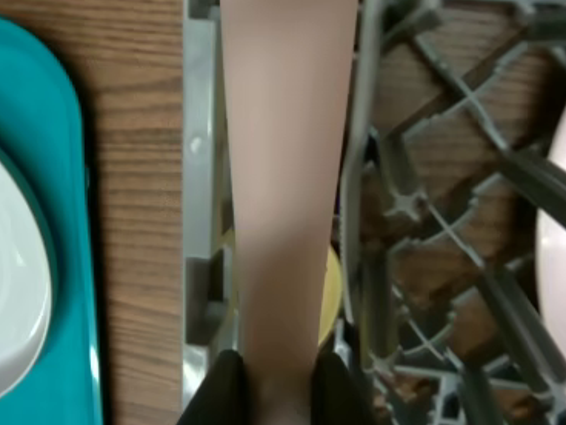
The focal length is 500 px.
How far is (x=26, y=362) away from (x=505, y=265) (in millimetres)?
243

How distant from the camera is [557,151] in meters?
0.18

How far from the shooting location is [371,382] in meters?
0.24

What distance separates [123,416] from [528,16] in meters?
0.29

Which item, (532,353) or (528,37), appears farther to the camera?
(528,37)

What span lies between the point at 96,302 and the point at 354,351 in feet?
0.47

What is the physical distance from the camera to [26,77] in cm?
23.8

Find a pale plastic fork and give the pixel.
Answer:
[282,153]

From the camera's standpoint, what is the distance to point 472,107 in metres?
0.20

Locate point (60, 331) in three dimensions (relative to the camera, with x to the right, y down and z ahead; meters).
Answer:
(-0.125, 0.067, 0.280)

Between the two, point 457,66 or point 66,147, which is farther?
point 66,147

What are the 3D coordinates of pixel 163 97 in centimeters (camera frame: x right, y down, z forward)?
(-5.7, -5.5, 23.7)

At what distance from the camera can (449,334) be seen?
24.3 centimetres

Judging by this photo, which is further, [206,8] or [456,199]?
[456,199]

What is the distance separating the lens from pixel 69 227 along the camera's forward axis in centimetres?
25.7

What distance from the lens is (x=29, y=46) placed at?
0.23 m

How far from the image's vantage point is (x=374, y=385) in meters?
0.25

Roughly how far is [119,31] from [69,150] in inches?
2.47
